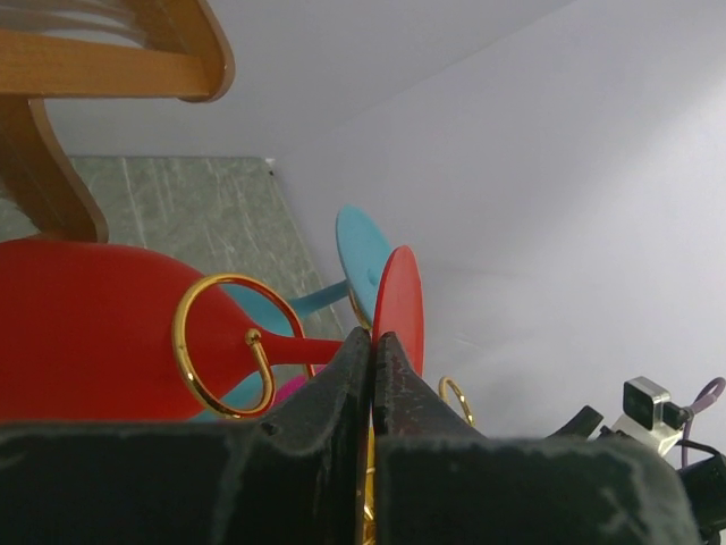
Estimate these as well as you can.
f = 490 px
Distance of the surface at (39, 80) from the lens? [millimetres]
I'd estimate 172 mm.
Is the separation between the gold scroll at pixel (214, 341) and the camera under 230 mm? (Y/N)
Y
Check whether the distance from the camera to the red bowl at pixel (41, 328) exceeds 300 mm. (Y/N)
N
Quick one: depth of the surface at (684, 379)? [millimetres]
Looks like 791 mm.
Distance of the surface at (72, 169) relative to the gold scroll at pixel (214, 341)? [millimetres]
My estimate is 209 mm.
